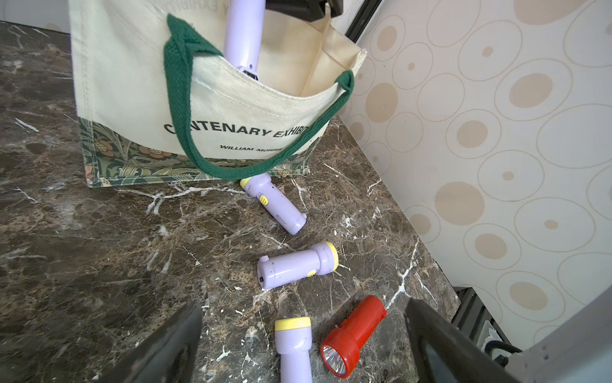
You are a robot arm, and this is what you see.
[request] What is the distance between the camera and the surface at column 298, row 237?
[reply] It's about 14.5 inches away.
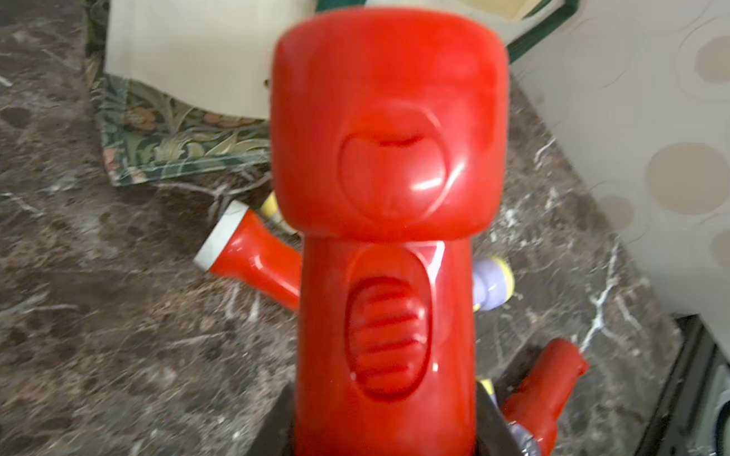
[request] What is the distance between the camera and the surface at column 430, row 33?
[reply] It's about 2.0 inches away.
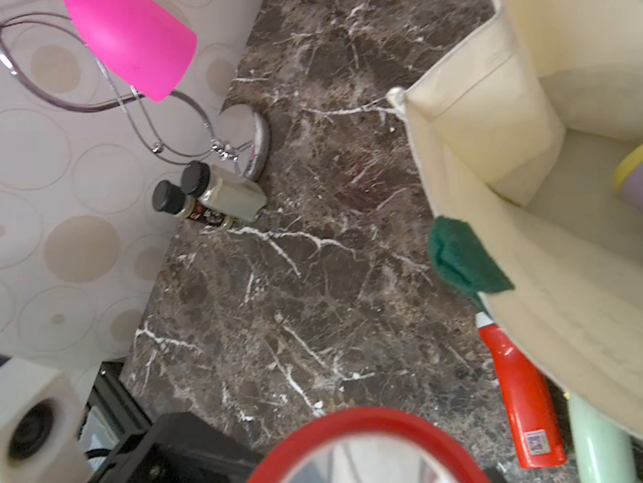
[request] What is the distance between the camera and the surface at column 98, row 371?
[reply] It's about 31.6 inches away.
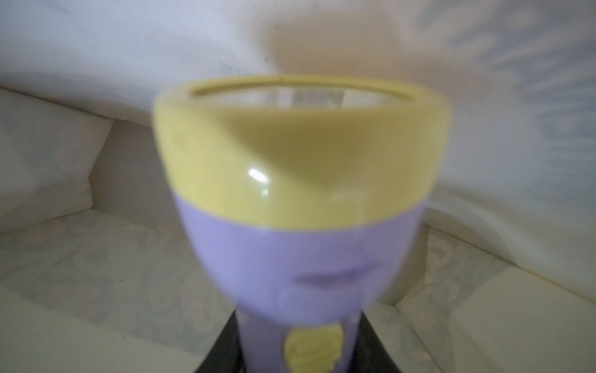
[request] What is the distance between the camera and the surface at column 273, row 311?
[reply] It's about 2.3 inches away.
